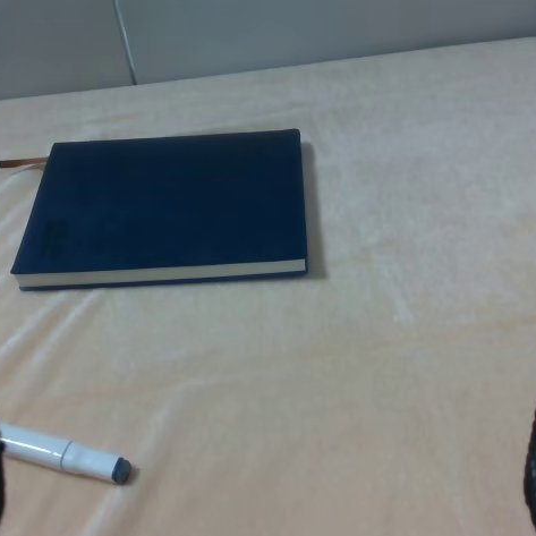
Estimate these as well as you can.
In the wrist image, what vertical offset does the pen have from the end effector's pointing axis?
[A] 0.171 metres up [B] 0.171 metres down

B

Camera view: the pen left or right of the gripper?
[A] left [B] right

A

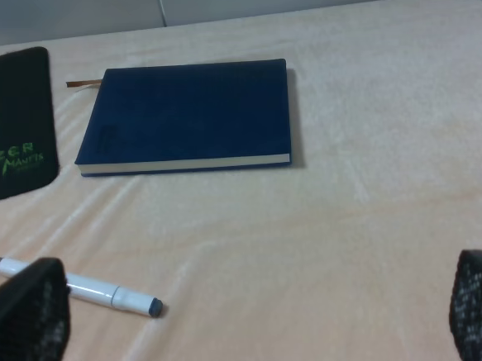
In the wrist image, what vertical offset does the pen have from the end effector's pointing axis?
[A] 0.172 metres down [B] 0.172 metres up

A

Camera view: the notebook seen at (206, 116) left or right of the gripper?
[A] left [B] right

A

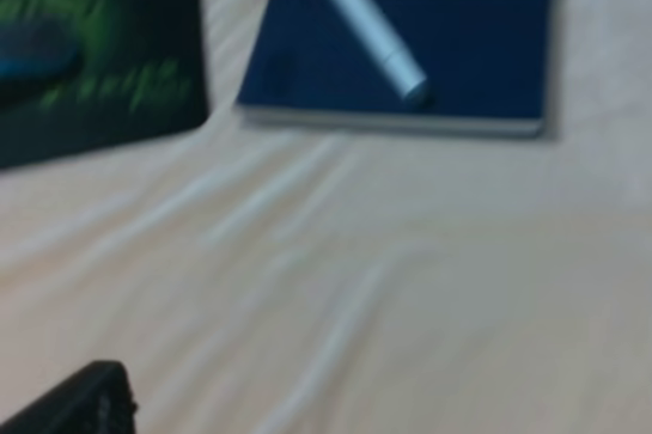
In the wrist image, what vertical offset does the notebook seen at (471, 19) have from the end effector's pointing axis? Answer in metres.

0.007 metres up

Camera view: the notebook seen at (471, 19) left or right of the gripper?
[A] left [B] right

B

